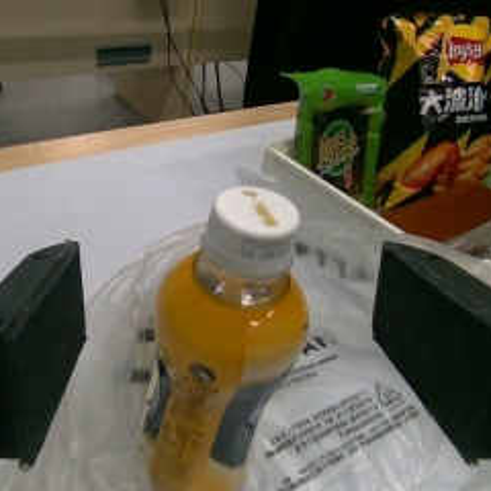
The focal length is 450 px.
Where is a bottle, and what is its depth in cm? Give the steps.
Position in the image: (226, 328)
Endpoints: (154, 333), (301, 347)
Apparent size = sqrt((301 - 154)^2 + (347 - 333)^2) = 148 px
Physical size ≈ 5.3 cm
Distance from the camera = focal length * physical size / apparent size = 450 * 5.3 / 148 = 16.1 cm
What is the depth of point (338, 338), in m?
0.312
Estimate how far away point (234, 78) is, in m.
1.925
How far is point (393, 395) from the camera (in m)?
0.288
